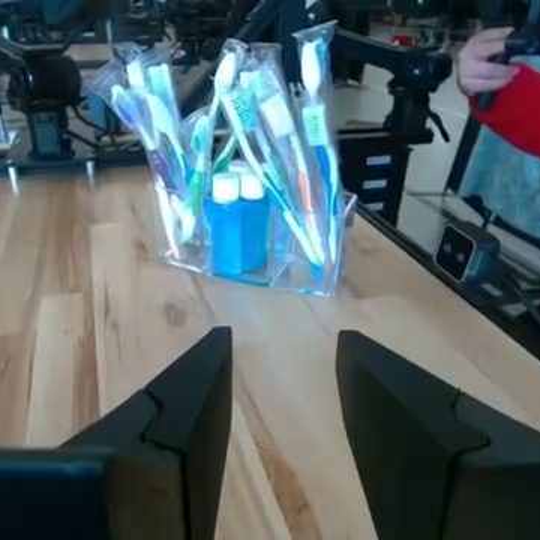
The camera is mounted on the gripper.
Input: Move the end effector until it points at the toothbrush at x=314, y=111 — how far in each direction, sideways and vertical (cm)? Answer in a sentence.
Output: Shift it 4.2 centimeters to the right and 4.5 centimeters up.
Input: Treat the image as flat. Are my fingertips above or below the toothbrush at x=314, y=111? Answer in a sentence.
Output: In the image, the fingertips are below the toothbrush at x=314, y=111.
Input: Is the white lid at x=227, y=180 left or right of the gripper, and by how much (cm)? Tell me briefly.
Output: 2.4 centimeters to the left, roughly.
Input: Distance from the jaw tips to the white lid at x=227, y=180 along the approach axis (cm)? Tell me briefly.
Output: Looks like 31.3 centimeters.
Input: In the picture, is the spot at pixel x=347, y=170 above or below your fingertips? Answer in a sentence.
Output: The spot at pixel x=347, y=170 appears above the fingertips in the picture.
